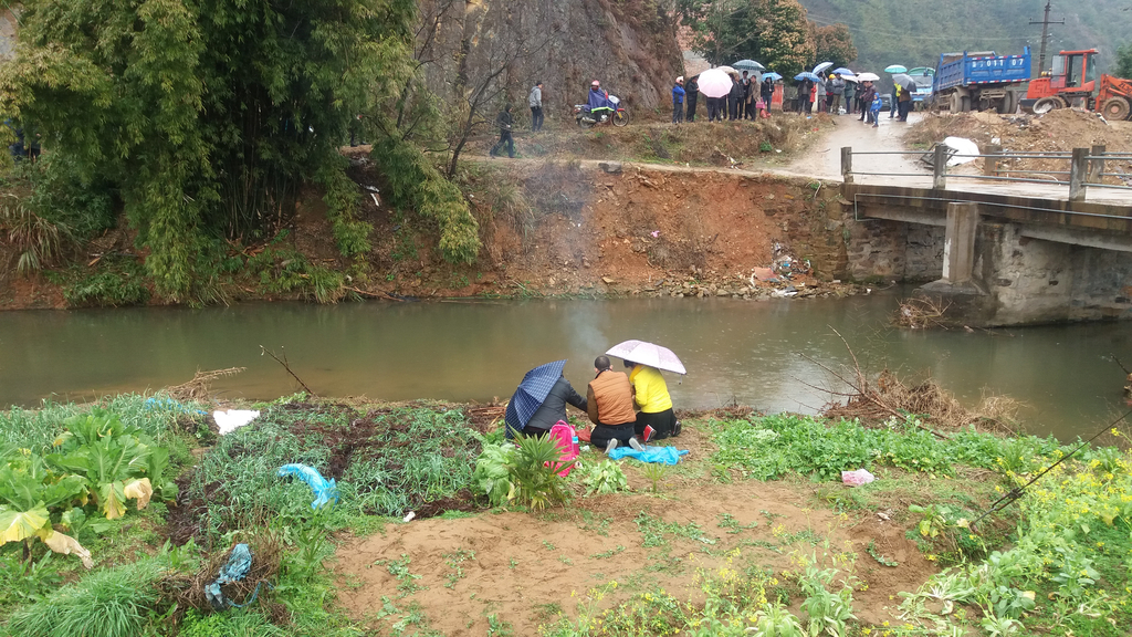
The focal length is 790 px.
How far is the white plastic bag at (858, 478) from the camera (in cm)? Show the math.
Edge pixels: (842, 480), (874, 476)
True size ≈ 28.4 cm
Apparent size = √((874 - 842)² + (480 - 476)²) = 32 px
Distance = focal length × true size / apparent size = 790 × 28.4 / 32 = 701.1 cm
